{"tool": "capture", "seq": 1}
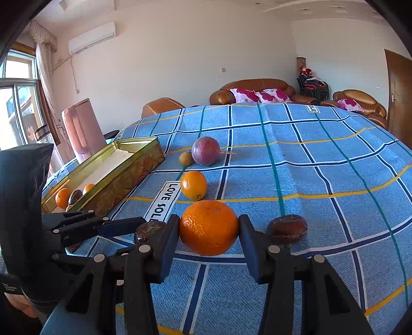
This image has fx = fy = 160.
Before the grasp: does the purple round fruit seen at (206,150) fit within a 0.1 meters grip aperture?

yes

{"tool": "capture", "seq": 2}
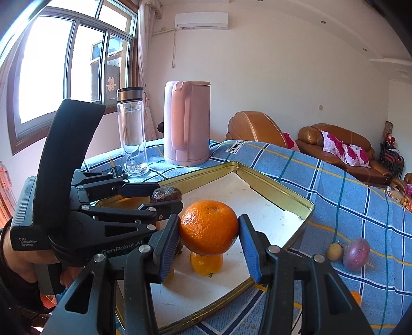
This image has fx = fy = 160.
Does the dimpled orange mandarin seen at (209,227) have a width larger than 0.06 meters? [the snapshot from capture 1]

no

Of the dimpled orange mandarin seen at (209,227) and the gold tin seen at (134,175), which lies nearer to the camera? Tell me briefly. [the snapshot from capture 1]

The dimpled orange mandarin sits closer.

